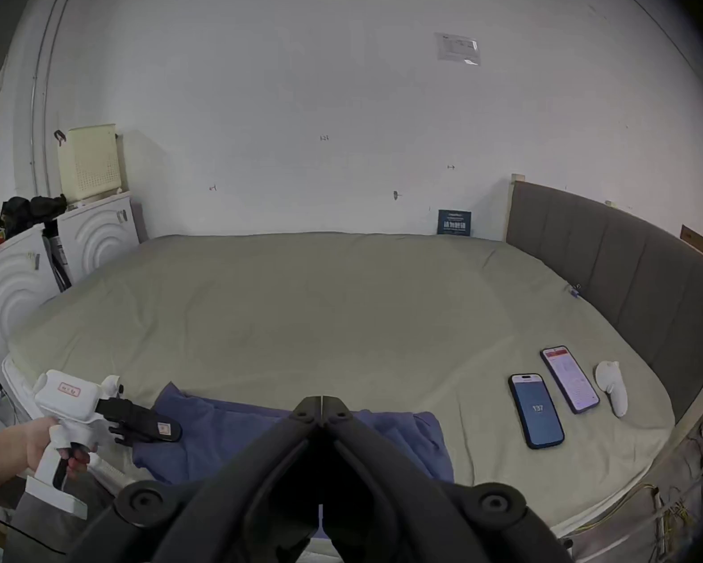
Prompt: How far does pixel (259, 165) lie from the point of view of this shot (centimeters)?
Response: 114.7

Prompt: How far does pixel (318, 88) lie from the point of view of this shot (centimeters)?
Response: 97.5

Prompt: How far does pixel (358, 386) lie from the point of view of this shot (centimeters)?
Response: 38.2

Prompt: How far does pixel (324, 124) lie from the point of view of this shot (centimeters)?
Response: 105.6

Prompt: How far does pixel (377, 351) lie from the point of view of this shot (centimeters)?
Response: 45.8

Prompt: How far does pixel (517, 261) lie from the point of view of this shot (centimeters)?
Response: 82.0

